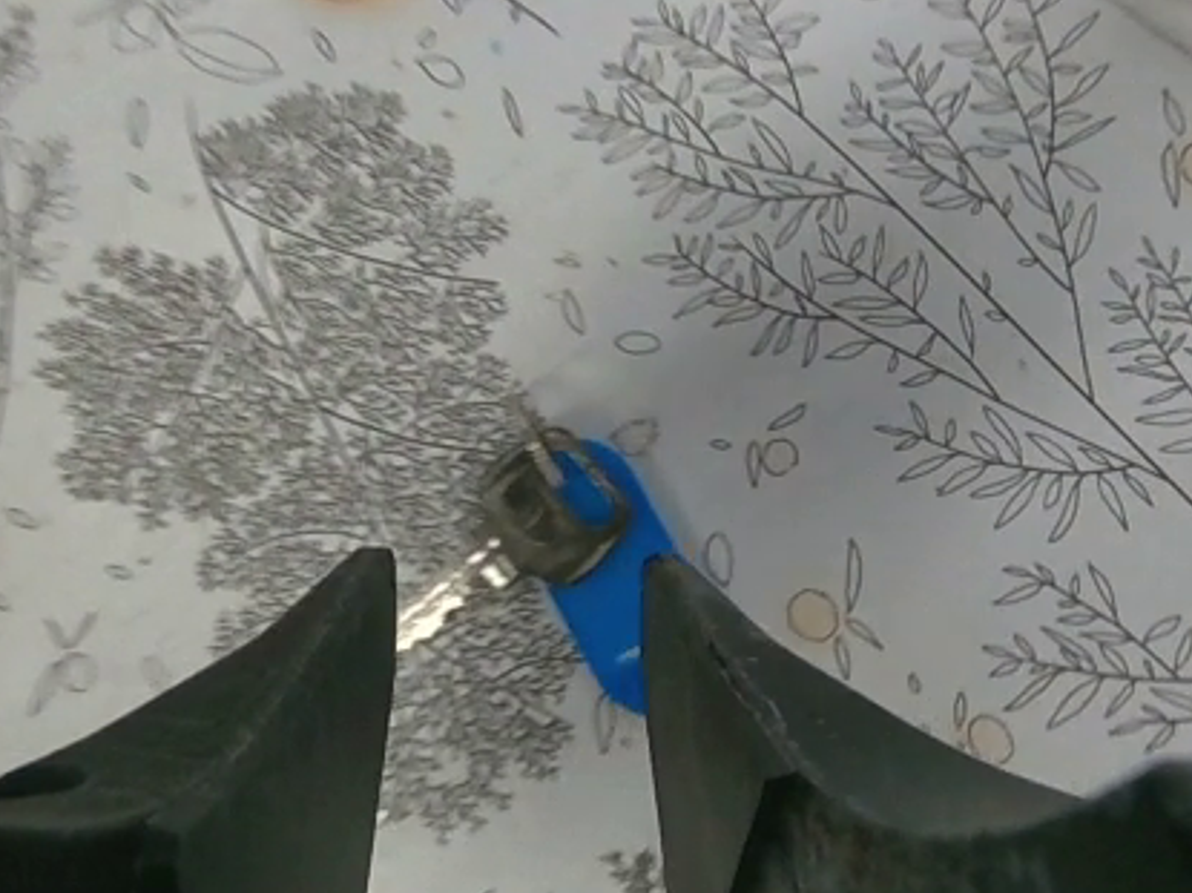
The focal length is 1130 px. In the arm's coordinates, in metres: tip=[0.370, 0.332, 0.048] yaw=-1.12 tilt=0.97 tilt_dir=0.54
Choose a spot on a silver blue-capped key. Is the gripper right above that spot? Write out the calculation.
Silver blue-capped key: pixel (584, 552)
Spot straight below the gripper: (546, 574)
Gap right in the picture ≈ 0.006 m
Gap up in the picture ≈ 0.004 m
Picture right, in the arm's axes = (cos(yaw), sin(yaw)) = (cos(-1.12), sin(-1.12)) = (0.436, -0.900)
Picture up, in the arm's axes = (-sin(yaw), cos(yaw)) = (0.900, 0.436)
Move = gap right × picture right + gap up × picture up = 0.006 × (0.436, -0.900) + 0.004 × (0.900, 0.436) = (0.006, -0.004) m
Goal = tip + move = (0.370, 0.332) + (0.006, -0.004) = (0.376, 0.328) m
Length of the move = √(0.006² + (-0.004)²) = 0.007 m
Lined up (within 0.02 m)? 0.007 < 0.02, so yes
